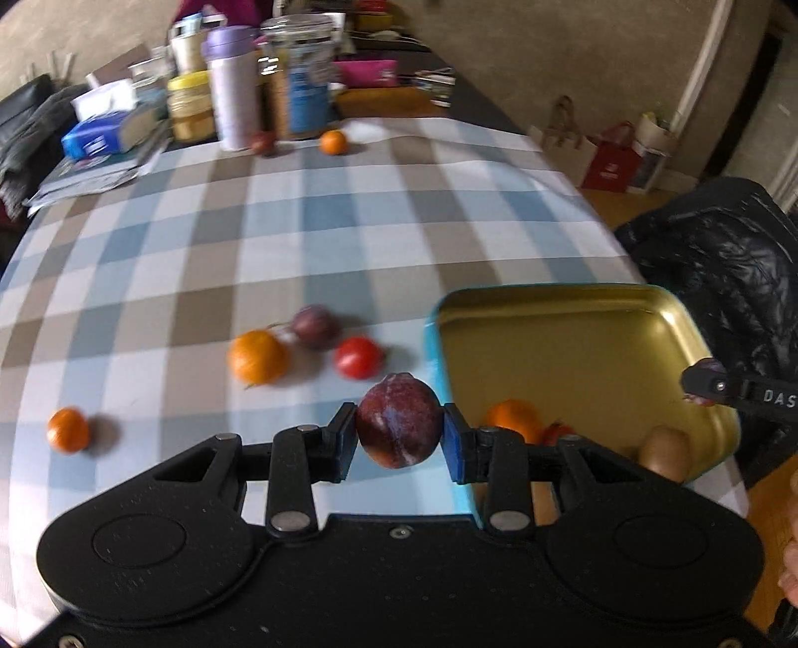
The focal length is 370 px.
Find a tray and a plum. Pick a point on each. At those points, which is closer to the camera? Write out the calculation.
Tray: pixel (589, 304), depth ≈ 35.3 cm
Plum: pixel (399, 420), depth ≈ 13.1 cm
Comparison: 13.1 < 35.3
Closer: plum
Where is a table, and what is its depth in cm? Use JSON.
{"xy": [299, 240], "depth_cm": 37.3}
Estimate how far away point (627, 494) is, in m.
0.06
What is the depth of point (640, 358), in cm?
33.1
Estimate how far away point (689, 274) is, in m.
0.62
